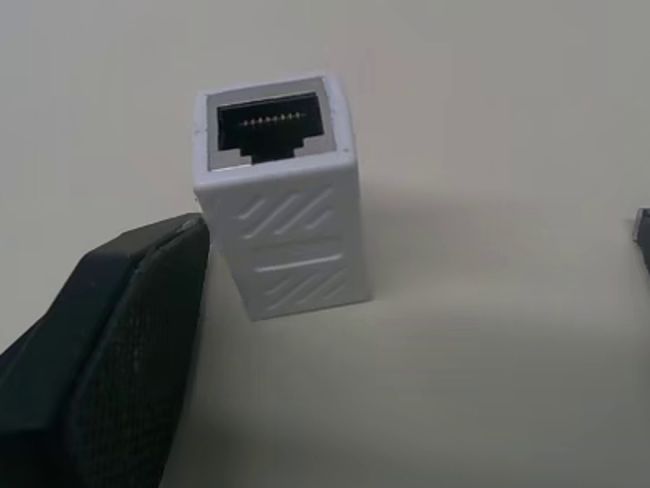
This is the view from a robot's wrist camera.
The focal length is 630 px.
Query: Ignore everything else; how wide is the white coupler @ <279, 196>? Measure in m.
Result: 0.021
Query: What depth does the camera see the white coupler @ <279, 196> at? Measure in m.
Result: 0.084
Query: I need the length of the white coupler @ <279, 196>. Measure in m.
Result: 0.037
